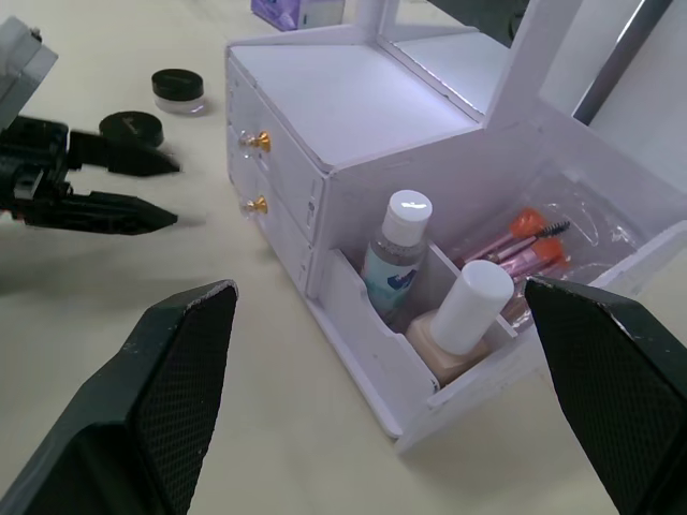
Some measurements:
Does a 1.1 inches opening suffice to grasp the small black round cap at pixel (173, 85) across its width?
Answer:
No
Can you tell me which is farther away, the drawer at pixel (290, 171) or the small black round cap at pixel (173, 85)?
Answer:
small black round cap
I need the width of the white cap at pixel (483, 289). Give it in inches. Leave out the unit.
Answer:
0.9
distance from camera to the white cap at pixel (483, 289) in inches? Leave out the unit.
Answer:
7.2
